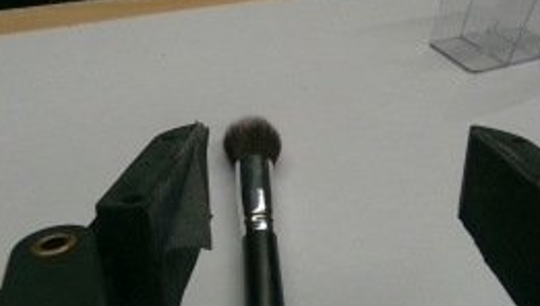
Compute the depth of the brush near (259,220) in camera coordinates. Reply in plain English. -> Along the camera's viewing axis, the brush near (259,220) is 21.6 cm out.
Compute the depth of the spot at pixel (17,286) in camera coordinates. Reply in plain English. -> Along the camera's viewing axis, the spot at pixel (17,286) is 6.1 cm out.
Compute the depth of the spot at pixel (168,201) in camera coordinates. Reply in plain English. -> Along the camera's viewing axis, the spot at pixel (168,201) is 8.0 cm out.
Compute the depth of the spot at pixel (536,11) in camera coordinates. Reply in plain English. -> Along the camera's viewing axis, the spot at pixel (536,11) is 35.1 cm out.
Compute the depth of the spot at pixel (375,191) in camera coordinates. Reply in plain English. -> Along the camera's viewing axis, the spot at pixel (375,191) is 25.7 cm out.
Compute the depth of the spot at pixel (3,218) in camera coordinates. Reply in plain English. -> Along the camera's viewing axis, the spot at pixel (3,218) is 22.5 cm out.
